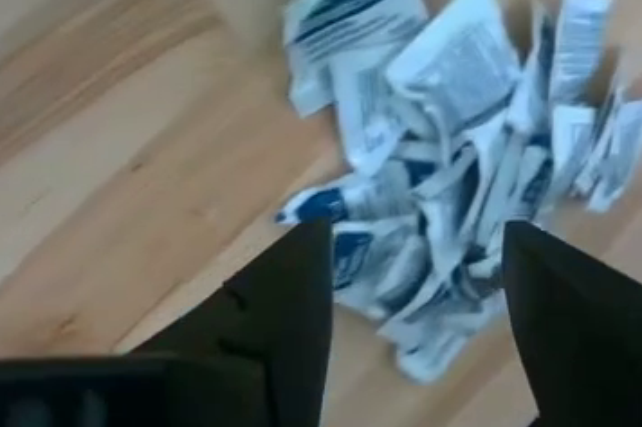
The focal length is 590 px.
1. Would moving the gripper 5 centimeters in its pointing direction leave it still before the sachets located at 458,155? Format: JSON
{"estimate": true}
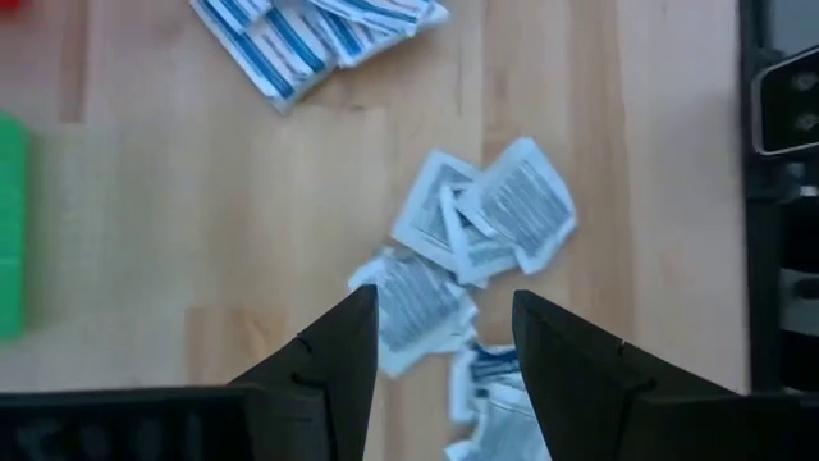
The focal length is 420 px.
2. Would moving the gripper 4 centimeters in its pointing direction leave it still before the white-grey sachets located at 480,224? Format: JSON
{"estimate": true}
